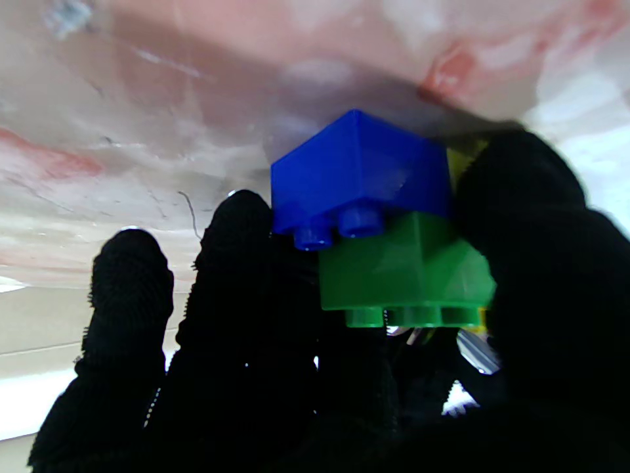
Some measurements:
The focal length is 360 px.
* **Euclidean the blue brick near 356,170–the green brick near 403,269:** 2.4cm
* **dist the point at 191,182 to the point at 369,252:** 5.9cm
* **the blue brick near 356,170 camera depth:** 7.0cm
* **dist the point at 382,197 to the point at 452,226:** 2.2cm
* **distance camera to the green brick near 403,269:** 7.9cm
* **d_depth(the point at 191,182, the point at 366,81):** 3.9cm
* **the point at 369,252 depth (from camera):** 8.4cm
